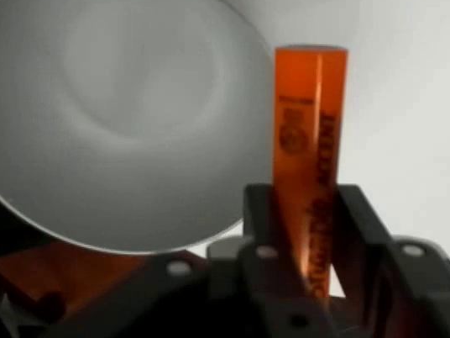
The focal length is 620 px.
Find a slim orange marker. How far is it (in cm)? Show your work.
Pixel: (311, 131)
Endpoints: (273, 172), (335, 173)
Span in pixels = √((335 − 273)² + (173 − 172)²) = 62 px
Real span ≈ 1.6 cm
Distance from the camera = focal length × real span ÷ span in pixels = 620 × 1.6 ÷ 62 = 16.0 cm
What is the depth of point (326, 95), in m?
0.151
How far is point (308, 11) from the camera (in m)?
0.337
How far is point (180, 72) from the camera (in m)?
0.354
